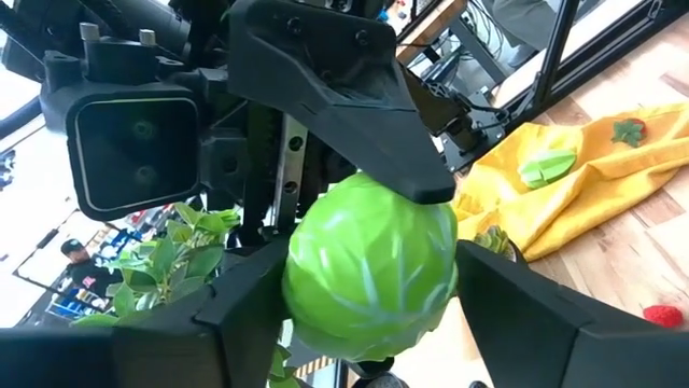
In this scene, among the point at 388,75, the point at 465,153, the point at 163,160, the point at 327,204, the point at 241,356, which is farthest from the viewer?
the point at 465,153

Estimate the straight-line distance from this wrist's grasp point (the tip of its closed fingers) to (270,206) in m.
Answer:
0.06

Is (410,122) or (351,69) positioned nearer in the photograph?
(410,122)

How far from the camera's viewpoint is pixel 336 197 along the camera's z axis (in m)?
0.09

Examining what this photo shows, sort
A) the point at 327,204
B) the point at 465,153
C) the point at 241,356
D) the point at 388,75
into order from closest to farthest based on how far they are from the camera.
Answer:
1. the point at 241,356
2. the point at 327,204
3. the point at 388,75
4. the point at 465,153

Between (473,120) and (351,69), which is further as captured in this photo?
(473,120)

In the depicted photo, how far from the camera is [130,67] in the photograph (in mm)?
127

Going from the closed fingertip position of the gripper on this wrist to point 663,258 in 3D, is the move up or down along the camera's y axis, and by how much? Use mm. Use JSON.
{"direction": "down", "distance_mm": 46}

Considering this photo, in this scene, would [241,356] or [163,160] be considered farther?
[163,160]

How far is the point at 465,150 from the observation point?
2.305 feet

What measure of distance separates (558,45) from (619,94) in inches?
4.89

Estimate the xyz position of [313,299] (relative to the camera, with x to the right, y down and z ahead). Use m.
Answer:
(-0.008, 0.025, 0.084)

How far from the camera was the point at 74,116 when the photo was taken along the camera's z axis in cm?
11.7

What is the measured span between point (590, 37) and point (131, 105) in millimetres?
798

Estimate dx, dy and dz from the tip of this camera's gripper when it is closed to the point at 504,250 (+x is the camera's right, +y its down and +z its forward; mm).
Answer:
(190, 49, 333)

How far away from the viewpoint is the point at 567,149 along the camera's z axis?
1.669 ft

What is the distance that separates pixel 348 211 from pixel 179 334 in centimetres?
4.7

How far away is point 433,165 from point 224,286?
0.06 meters

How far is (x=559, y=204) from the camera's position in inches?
18.63

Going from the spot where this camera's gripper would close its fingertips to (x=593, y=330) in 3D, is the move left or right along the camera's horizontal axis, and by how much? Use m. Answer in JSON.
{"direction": "right", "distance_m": 0.031}

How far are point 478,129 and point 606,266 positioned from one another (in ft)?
1.17

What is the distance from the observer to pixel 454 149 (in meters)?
0.73

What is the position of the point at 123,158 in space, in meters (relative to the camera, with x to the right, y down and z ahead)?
(-0.084, -0.014, 0.130)

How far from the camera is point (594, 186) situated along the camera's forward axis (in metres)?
0.46

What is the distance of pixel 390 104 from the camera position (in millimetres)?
104

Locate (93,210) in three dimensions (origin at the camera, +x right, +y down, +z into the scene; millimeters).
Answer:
(-95, 5, 130)
